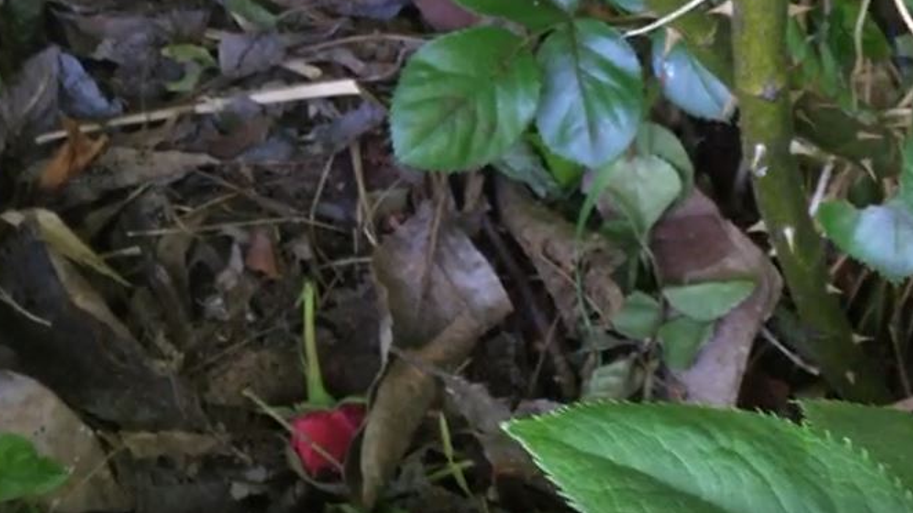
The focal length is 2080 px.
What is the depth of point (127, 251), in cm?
66.8
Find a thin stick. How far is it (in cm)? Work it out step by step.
Position in the image: (221, 106)
Edges: (35, 141), (357, 87)
Span in the image = sqrt((357 - 35)^2 + (141 - 87)^2) = 326 px
Physical span ≈ 10.6 cm
Depth = focal length * physical span / span in the image = 2080 * 10.6 / 326 = 67.6 cm
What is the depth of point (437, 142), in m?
0.561
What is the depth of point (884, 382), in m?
0.613
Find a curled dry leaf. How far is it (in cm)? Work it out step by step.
Position in the image: (422, 333)
Edges: (371, 505), (454, 224)
Span in the image = sqrt((454 - 371)^2 + (505 - 224)^2) = 293 px
Physical span ≈ 9.1 cm
Depth = focal length * physical span / span in the image = 2080 * 9.1 / 293 = 64.6 cm
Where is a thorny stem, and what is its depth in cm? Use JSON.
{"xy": [777, 116], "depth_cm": 52.6}
